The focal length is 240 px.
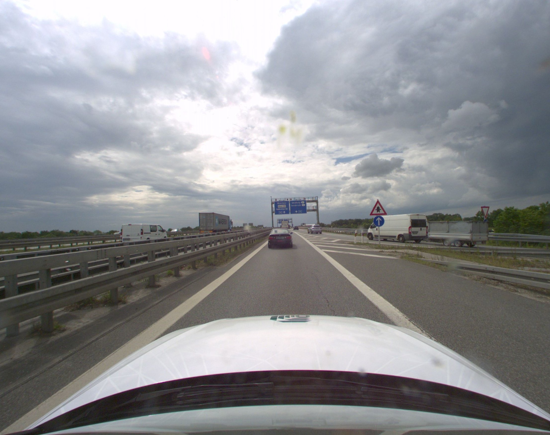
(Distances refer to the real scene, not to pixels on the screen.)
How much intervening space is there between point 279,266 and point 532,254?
10.7m

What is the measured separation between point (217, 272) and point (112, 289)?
159 inches

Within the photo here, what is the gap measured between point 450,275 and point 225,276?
659cm

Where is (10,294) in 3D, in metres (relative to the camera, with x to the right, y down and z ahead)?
(-4.05, 1.16, 3.89)

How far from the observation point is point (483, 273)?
619 centimetres

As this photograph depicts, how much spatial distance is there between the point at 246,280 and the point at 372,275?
3.71 meters

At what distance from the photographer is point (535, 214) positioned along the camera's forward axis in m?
56.2

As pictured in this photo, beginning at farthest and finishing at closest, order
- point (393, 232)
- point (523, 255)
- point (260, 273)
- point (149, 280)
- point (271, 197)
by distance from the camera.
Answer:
point (271, 197) > point (393, 232) > point (523, 255) > point (260, 273) > point (149, 280)

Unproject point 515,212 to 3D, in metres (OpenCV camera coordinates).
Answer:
(58.82, -1.27, 56.31)

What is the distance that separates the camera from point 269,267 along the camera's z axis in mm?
8964

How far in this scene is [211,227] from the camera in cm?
3954

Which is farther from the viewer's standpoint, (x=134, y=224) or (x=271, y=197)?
(x=271, y=197)

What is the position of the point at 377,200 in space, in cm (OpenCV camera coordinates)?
(697, -113, 1611)

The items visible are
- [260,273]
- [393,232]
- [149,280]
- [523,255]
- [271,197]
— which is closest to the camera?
[149,280]

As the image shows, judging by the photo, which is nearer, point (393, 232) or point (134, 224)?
point (134, 224)

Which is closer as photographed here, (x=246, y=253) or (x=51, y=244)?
(x=246, y=253)

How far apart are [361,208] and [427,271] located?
9.28 m

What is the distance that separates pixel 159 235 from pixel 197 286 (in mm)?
19056

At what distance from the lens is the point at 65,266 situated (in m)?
3.80

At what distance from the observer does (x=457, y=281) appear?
5885mm

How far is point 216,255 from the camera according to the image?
1168 centimetres

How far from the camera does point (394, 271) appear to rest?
7338mm

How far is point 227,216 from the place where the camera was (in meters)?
51.4
